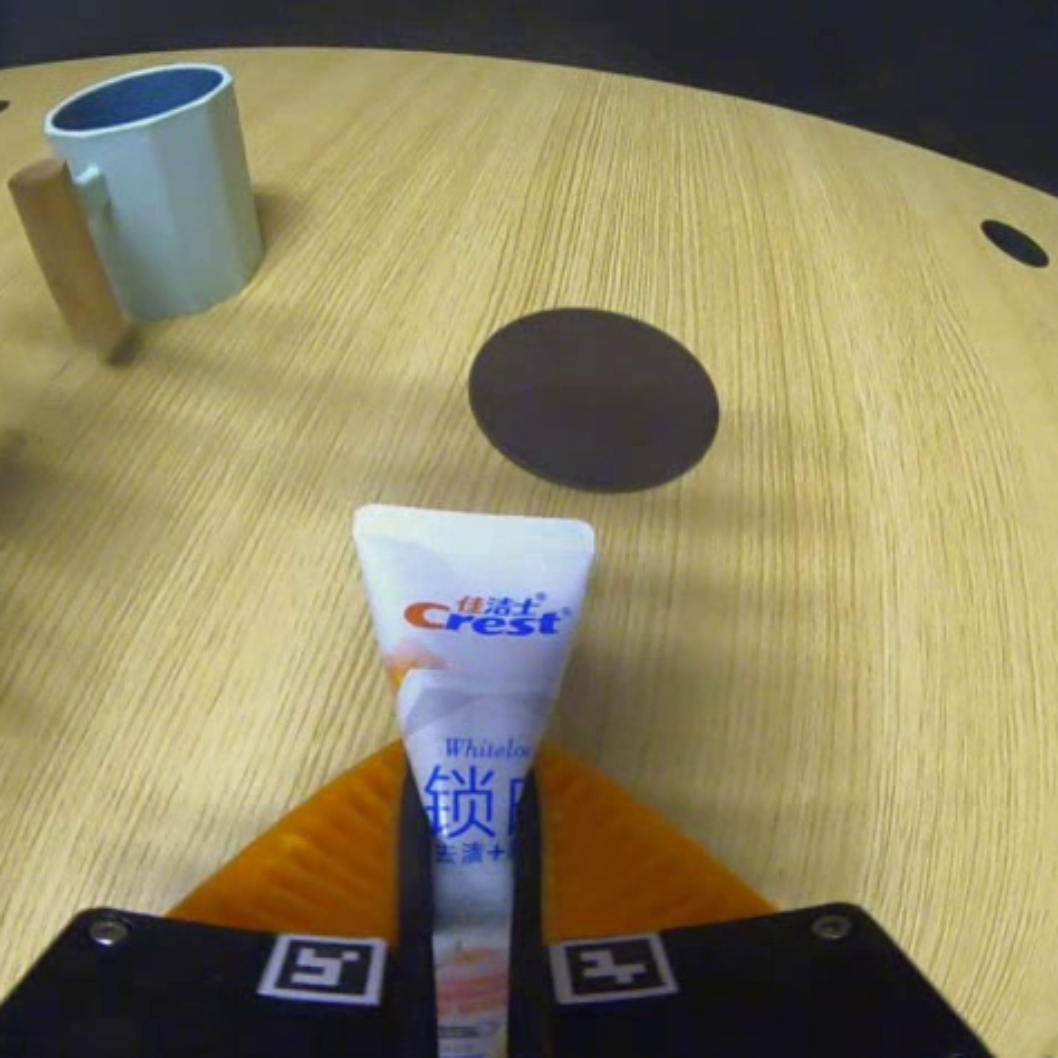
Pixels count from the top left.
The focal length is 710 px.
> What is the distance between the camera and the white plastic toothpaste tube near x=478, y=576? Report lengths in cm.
13.1 cm
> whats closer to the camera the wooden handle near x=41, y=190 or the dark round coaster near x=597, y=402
The wooden handle
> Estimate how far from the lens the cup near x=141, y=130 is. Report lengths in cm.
20.3 cm
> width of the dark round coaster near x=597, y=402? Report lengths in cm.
8.8 cm
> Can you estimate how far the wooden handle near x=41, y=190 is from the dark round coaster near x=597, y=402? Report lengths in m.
0.199 m
